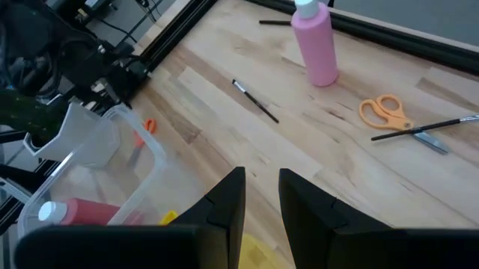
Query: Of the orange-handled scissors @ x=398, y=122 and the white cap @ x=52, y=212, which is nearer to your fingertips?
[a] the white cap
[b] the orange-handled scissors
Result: b
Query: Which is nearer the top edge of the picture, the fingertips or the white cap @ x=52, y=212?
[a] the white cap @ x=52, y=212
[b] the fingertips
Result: b
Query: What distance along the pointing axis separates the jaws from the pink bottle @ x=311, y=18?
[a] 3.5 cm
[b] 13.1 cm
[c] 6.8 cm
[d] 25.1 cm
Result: d
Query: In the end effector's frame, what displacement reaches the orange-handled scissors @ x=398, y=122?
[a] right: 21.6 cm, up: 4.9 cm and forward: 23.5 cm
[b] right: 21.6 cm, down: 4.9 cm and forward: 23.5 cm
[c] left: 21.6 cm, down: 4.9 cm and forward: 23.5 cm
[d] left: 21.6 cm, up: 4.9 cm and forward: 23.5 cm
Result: b
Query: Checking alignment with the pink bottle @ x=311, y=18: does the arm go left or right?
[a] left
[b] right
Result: b
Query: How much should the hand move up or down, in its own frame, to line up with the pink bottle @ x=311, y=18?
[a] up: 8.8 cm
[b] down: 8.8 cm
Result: a
